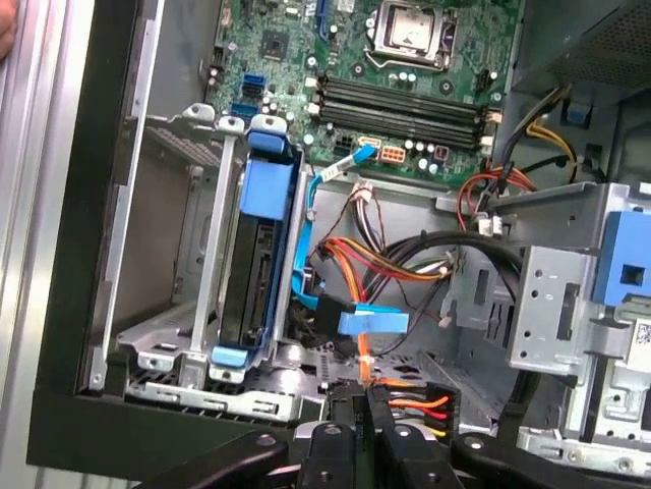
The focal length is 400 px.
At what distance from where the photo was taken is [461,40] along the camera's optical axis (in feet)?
1.115

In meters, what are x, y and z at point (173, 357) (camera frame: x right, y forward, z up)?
(-0.075, 0.199, -0.053)

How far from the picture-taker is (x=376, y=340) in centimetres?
35.8

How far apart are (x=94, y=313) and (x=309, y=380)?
11.4cm

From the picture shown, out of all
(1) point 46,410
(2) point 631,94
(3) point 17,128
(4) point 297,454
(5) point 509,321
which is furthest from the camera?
(3) point 17,128

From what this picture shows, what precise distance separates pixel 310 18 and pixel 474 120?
0.532ft

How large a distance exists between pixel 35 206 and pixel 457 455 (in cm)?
39.0

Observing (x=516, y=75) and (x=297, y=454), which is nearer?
(x=297, y=454)

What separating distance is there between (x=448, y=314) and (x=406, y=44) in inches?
8.80

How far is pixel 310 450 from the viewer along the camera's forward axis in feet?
0.343

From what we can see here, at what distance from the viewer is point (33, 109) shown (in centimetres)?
34.8

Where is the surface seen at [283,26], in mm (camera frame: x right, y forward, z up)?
(-35, 336, 187)

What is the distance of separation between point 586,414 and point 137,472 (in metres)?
0.221

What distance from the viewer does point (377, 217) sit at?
1.153 ft

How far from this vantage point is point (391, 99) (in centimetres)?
33.5

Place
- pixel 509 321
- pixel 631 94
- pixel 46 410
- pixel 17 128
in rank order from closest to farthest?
pixel 46 410 < pixel 509 321 < pixel 631 94 < pixel 17 128

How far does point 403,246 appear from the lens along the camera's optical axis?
0.992 ft

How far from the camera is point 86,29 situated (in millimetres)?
347

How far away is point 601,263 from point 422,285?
0.170 m

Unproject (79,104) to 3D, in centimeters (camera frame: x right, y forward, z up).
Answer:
(-10.9, 17.7, 6.4)

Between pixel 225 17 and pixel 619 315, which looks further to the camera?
pixel 225 17

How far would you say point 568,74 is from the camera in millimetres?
310
